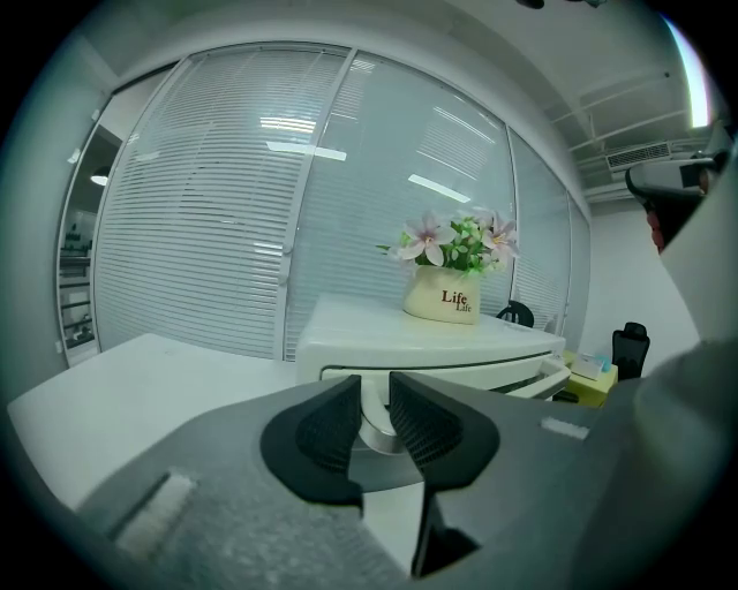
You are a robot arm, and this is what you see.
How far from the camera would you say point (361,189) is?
55.6 cm
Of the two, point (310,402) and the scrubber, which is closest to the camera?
I can't spot any scrubber.
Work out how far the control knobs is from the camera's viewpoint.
No control knobs in view, so I can't say.
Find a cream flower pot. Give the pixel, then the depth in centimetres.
(444,303), 23.1 cm
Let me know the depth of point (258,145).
45.1 cm
